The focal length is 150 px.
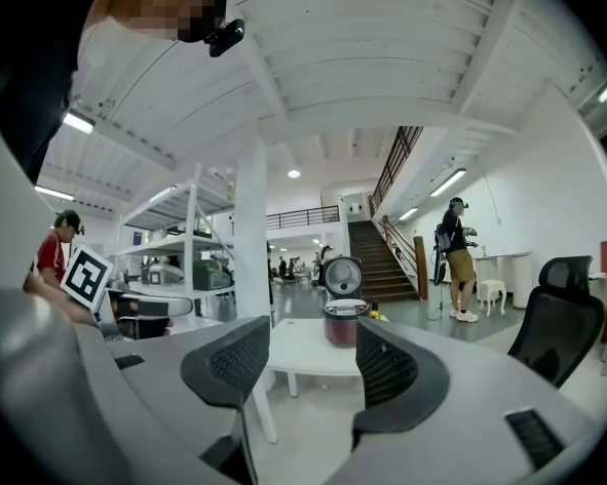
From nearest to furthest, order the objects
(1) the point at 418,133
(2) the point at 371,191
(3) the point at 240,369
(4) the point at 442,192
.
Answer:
(3) the point at 240,369
(1) the point at 418,133
(4) the point at 442,192
(2) the point at 371,191

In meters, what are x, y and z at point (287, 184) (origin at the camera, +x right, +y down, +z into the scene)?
(-0.795, -2.811, 7.155)

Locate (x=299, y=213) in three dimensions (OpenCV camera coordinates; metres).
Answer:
(-0.191, -1.338, 7.116)

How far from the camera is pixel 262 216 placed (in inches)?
60.05

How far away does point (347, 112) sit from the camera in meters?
1.344

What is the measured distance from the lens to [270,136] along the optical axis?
1.593m

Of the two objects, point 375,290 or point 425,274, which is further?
point 375,290

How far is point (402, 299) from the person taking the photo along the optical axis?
9.096 ft

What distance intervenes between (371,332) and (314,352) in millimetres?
794

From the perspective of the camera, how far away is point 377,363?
7.5 cm

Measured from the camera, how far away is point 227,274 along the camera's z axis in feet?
4.362

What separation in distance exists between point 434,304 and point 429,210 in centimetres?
266.8

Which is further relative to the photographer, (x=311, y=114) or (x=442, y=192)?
(x=442, y=192)

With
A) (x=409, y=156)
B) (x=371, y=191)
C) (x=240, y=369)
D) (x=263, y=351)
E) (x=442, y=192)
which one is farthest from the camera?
(x=371, y=191)

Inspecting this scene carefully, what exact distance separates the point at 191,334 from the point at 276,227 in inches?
291.15

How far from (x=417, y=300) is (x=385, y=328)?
11.432 ft

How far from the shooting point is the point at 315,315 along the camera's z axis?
2701 mm

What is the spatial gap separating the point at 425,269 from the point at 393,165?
2.793 m

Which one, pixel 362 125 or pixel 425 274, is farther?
pixel 425 274

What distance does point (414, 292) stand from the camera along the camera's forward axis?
2750 millimetres

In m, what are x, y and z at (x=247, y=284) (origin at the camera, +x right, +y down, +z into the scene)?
(-0.492, 0.365, 1.281)

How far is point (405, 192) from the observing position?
126.22 inches

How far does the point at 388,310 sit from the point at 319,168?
20.467 feet
